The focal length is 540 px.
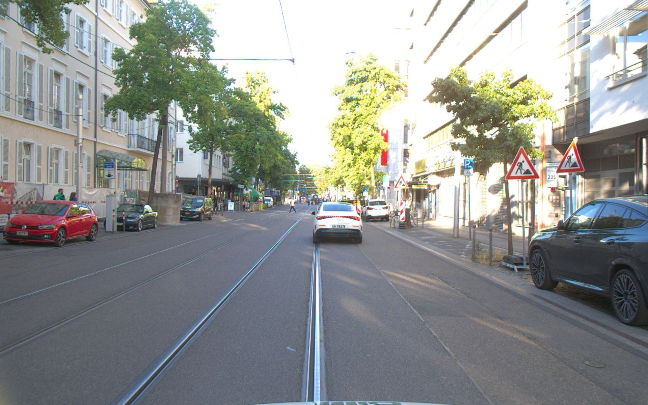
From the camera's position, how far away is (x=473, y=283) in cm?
1069

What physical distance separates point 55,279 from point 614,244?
953 centimetres

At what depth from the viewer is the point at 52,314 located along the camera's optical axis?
23.9 feet

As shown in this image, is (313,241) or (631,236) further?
(313,241)

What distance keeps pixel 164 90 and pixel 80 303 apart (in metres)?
24.1

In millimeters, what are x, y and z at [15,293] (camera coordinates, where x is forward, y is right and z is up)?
(8778, -5065, -1450)

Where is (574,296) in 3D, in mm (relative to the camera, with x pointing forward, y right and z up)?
(9446, 4249, -1600)

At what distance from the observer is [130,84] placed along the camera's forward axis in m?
32.3

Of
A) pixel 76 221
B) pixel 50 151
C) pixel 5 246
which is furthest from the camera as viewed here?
pixel 50 151

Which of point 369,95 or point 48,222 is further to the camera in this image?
point 369,95

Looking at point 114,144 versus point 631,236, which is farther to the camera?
point 114,144

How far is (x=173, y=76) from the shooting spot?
29646 millimetres

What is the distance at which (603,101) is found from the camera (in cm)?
1722

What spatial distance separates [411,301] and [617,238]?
3.10 meters

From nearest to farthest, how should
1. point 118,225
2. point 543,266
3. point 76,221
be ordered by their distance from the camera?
1. point 543,266
2. point 76,221
3. point 118,225

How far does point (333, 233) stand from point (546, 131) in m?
9.77

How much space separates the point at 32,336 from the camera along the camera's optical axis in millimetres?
6135

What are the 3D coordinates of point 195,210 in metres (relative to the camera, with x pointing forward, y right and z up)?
(40.27, -9.90, -0.82)

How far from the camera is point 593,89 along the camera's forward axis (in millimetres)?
17865

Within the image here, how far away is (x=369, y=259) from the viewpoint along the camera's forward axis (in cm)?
1438

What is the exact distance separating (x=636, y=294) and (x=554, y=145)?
51.1 ft

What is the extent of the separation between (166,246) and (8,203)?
1006 centimetres

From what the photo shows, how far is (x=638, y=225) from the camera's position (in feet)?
25.0
